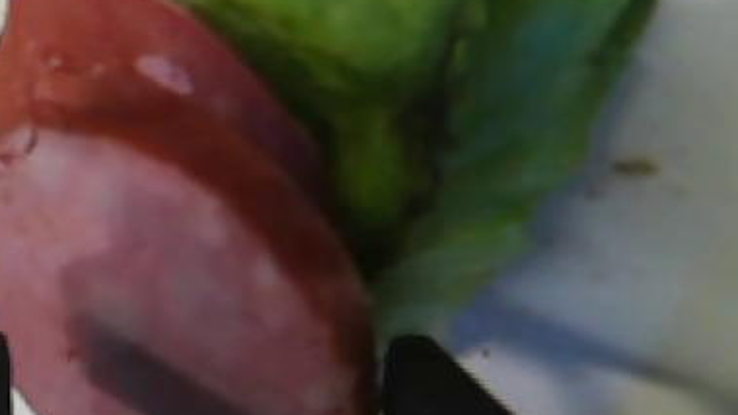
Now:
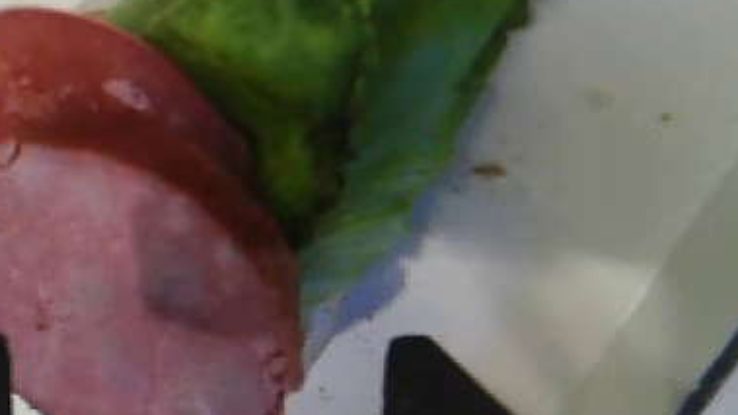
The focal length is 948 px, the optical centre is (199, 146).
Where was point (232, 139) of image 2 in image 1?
[300, 127]
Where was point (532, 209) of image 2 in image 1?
[692, 217]
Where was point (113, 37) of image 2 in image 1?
[148, 4]
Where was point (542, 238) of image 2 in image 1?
[705, 255]
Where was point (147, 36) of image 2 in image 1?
[194, 4]
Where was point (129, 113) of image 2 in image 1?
[168, 98]
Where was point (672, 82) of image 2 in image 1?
out of view
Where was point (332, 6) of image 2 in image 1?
out of view
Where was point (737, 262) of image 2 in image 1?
out of view
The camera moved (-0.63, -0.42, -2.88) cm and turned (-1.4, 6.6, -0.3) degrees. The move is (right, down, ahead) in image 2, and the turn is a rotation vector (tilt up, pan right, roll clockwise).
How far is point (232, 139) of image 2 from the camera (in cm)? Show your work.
Match in image 1: (300, 127)
Lens distortion: small
With the camera's turn undone = (300, 127) rotated by (1.4, -6.6, 0.3) degrees = (191, 104)
Shift in x = 191 − 232 = -41 px
Pixels from centre = 191 − 199 = -8 px
Depth = (focal length × move right − pixels from centre × move ahead) / shift = (948 × (-0.63) − (-8) × (-2.88)) / (-41) = (-597.24 − 23.04) / (-41) = -620.28 / (-41) = 15.1 cm
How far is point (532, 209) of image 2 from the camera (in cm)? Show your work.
Match in image 1: (692, 217)
Lens distortion: small
With the camera's turn undone = (692, 217) rotated by (1.4, -6.6, 0.3) degrees = (560, 193)
Shift in x = 560 − 532 = 28 px
Pixels from centre = 560 − 199 = 361 px
Depth = (focal length × move right − pixels from centre × move ahead) / shift = (948 × (-0.63) − 361 × (-2.88)) / 28 = (-597.24 − (-1039.68)) / 28 = 442.44 / 28 = 15.8 cm
